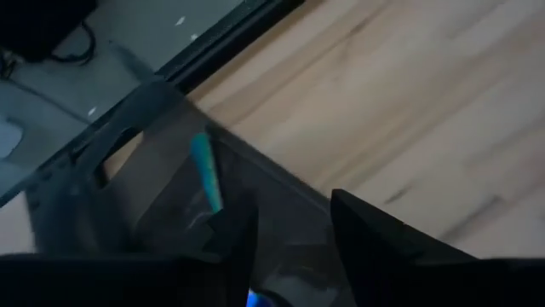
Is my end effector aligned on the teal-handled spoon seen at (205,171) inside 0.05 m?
nope
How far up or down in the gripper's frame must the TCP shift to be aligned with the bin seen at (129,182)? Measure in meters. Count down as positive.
0.063
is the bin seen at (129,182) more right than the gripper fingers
nope
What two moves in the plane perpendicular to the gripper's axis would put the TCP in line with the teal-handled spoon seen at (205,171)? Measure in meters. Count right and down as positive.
[-0.072, 0.043]
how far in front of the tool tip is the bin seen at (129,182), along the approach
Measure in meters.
0.149
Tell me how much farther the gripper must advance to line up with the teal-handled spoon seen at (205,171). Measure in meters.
0.132
